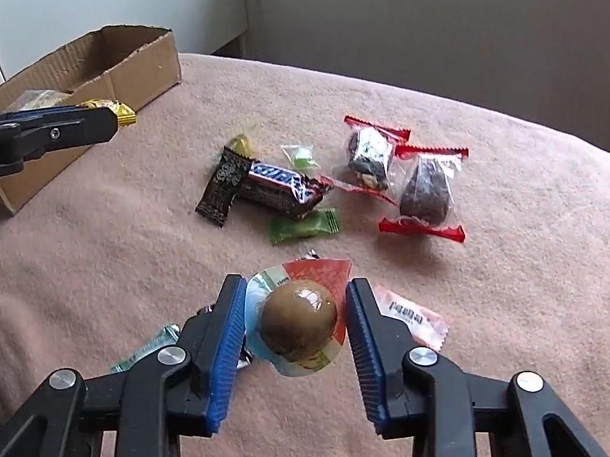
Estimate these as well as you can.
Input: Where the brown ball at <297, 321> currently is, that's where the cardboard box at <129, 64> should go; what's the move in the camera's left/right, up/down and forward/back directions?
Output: right by 16.3 centimetres, down by 16.8 centimetres and back by 21.5 centimetres
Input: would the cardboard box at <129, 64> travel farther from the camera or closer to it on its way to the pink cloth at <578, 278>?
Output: closer
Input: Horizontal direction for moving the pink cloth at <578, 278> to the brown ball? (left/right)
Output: left
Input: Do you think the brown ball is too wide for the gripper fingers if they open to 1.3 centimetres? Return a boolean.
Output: true
